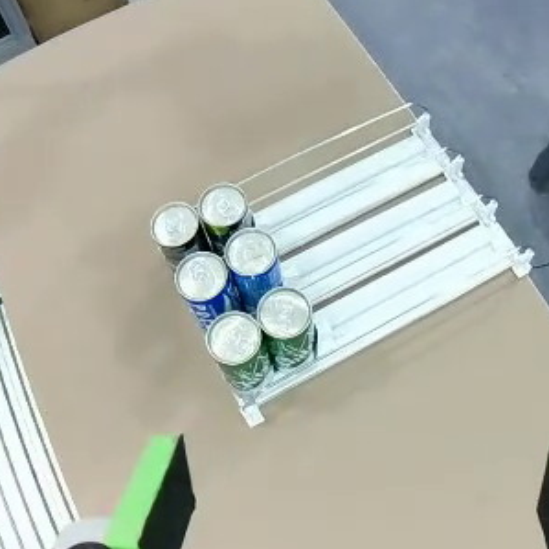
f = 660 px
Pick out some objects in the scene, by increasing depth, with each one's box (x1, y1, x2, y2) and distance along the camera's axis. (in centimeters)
- blue soda can: [174, 252, 237, 329]; 62.3 cm
- blue soda can: [224, 228, 283, 314]; 63.5 cm
- black soda can: [151, 202, 209, 270]; 66.3 cm
- white plastic rack: [235, 106, 532, 426]; 79.9 cm

